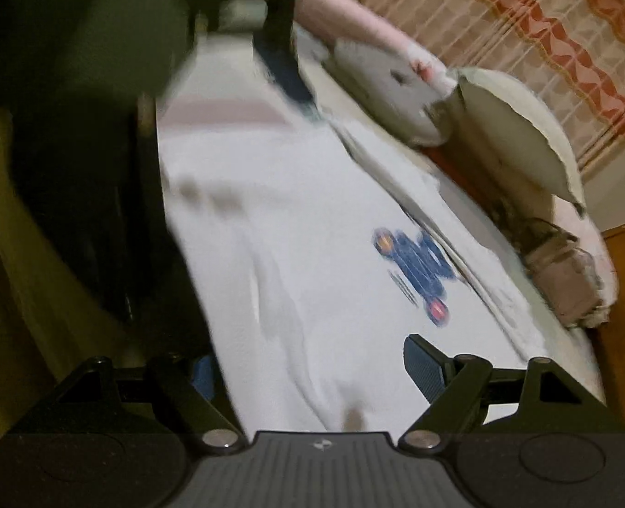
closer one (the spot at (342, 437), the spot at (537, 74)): spot at (342, 437)
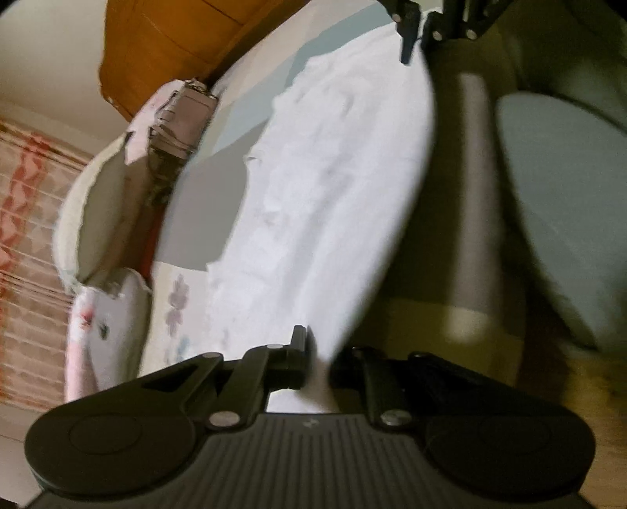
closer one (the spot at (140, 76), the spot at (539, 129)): spot at (539, 129)
